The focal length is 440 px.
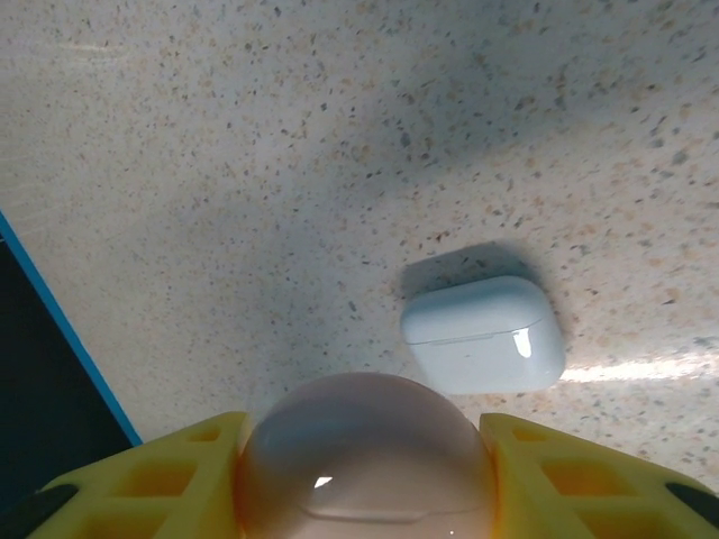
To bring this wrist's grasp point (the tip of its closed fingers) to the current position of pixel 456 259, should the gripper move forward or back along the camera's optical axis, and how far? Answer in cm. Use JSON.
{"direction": "forward", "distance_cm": 7.9}

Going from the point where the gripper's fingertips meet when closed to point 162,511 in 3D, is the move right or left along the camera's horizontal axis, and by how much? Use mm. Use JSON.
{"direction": "left", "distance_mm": 28}

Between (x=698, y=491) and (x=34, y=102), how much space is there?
1.347ft

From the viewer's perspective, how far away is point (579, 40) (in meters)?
0.122

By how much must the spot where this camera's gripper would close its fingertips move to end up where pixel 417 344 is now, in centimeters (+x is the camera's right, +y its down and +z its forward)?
(2.1, -0.7, 7.9)

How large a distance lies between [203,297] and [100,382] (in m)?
0.340

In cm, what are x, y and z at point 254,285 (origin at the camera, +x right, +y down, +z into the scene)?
(-6.1, 0.7, 25.3)

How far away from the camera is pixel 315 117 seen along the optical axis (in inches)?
7.21

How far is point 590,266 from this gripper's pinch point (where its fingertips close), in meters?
0.098

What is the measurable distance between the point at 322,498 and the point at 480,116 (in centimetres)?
12.5

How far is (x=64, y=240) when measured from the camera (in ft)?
1.261

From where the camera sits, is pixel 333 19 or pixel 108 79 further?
pixel 108 79

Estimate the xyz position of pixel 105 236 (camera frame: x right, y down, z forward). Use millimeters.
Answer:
(-197, -29, 337)

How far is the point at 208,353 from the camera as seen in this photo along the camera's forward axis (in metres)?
0.317

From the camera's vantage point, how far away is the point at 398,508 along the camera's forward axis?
72 mm

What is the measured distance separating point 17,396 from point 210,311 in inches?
14.03

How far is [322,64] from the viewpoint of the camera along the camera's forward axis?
0.561 ft

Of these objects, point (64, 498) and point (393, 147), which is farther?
point (393, 147)

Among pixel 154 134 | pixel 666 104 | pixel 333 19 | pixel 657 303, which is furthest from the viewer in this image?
pixel 154 134

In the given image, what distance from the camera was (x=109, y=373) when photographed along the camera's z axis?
1.498ft

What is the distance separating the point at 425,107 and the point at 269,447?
12.5cm

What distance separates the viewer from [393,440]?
7.3 centimetres

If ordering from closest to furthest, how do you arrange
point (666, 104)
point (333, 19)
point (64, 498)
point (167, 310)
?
point (64, 498) → point (666, 104) → point (333, 19) → point (167, 310)

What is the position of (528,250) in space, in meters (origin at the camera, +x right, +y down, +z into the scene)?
(0.059, -0.008, 0.155)

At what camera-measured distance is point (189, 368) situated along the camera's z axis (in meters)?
0.346

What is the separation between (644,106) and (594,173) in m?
0.022

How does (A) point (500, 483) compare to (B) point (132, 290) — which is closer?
(A) point (500, 483)
